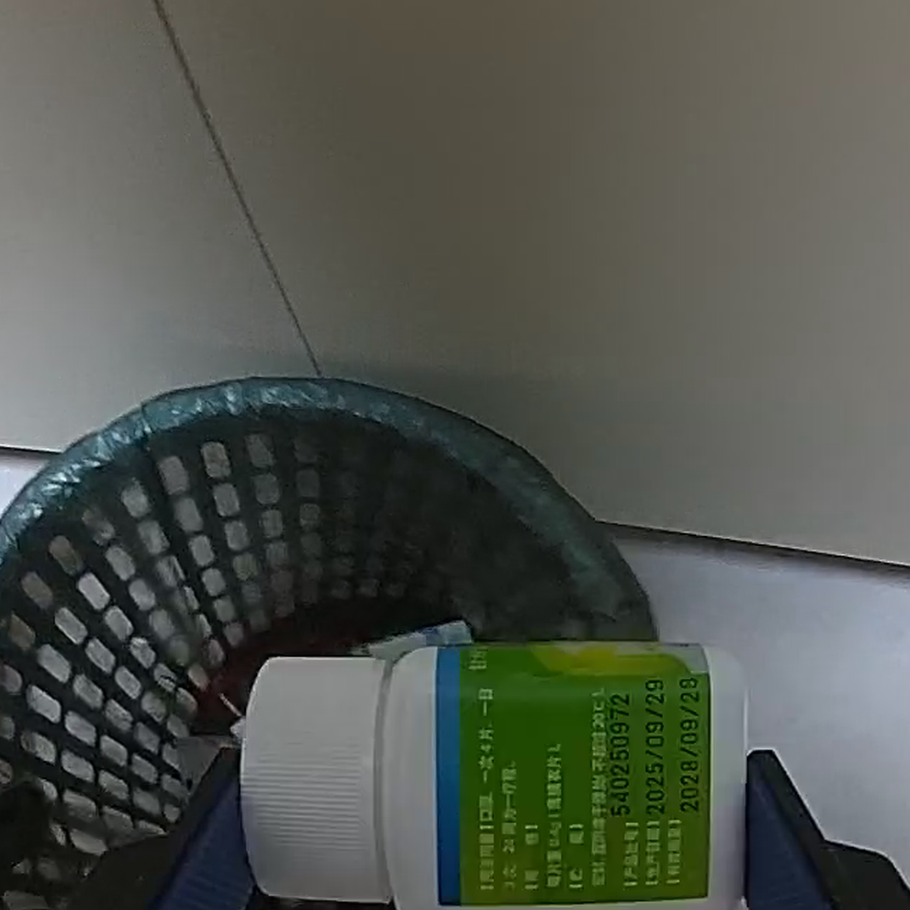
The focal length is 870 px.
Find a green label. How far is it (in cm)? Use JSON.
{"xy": [571, 755], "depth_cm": 10.3}
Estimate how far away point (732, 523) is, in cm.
41.2
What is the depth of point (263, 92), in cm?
18.1
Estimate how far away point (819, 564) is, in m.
0.534
